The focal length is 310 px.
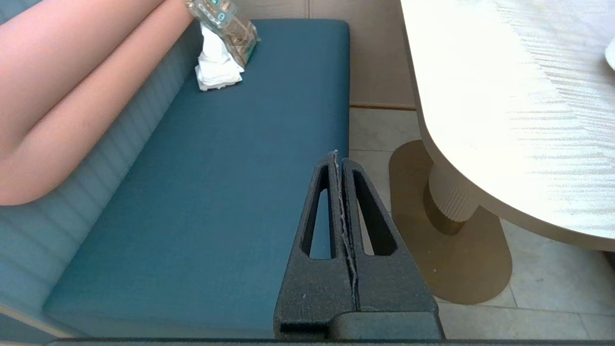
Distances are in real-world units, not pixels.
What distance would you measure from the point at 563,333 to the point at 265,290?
963 mm

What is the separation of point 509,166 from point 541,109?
0.13 metres

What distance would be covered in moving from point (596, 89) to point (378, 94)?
117.5 cm

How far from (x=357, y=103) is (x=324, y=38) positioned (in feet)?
1.73

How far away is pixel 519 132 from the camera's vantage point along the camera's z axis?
0.36 meters

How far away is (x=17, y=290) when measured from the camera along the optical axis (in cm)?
51.7

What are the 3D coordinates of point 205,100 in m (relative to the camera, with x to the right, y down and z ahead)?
(-0.294, -0.218, 0.902)

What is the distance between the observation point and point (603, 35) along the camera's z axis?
51.7cm

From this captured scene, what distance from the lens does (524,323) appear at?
0.94 m

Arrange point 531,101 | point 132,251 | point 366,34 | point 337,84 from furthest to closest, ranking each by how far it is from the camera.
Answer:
point 366,34
point 337,84
point 132,251
point 531,101

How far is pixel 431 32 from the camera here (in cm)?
53.4

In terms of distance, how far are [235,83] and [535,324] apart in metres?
1.17

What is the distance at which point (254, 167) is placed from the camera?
2.365 ft

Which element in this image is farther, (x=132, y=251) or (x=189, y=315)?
(x=132, y=251)

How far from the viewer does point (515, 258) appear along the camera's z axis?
1.07m

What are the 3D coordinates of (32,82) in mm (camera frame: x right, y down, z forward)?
(-428, -145, 480)

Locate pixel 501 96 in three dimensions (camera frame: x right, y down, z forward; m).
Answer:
(0.259, -0.105, 0.411)

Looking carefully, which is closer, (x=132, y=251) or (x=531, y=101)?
(x=531, y=101)

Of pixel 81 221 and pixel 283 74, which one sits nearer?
pixel 81 221

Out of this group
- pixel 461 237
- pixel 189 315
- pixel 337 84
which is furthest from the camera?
pixel 461 237

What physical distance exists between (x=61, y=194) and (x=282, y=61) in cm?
72.8

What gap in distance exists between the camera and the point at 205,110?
87.1cm

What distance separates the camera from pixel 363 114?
5.188 feet
